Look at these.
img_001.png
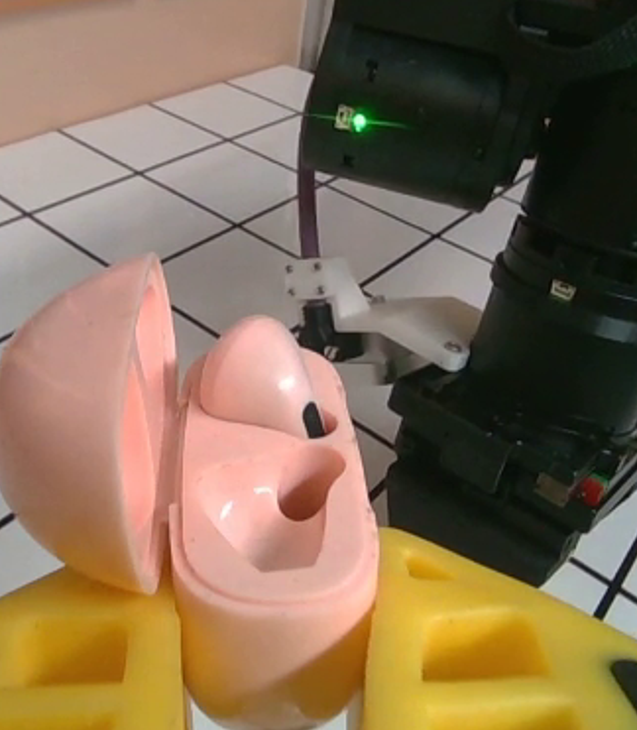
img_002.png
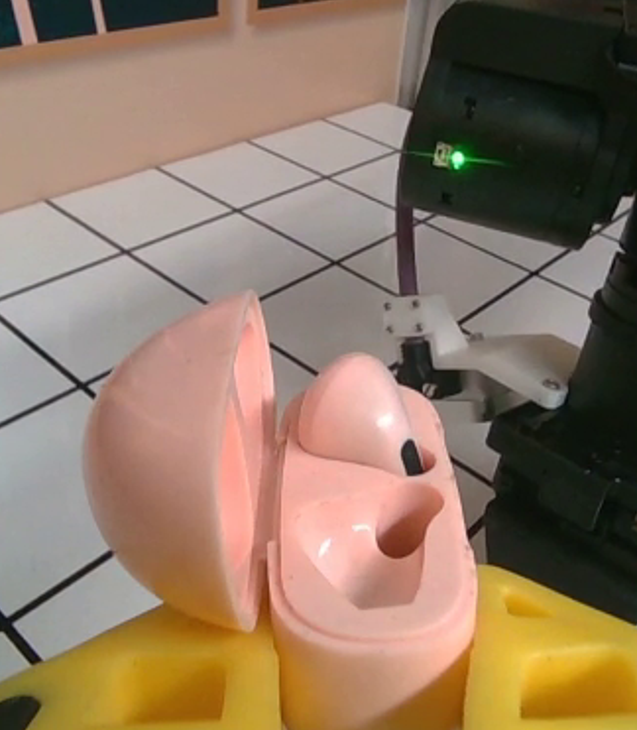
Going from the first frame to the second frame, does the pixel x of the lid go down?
No.
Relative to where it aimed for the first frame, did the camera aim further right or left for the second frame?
Left.
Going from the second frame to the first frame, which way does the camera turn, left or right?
Right.
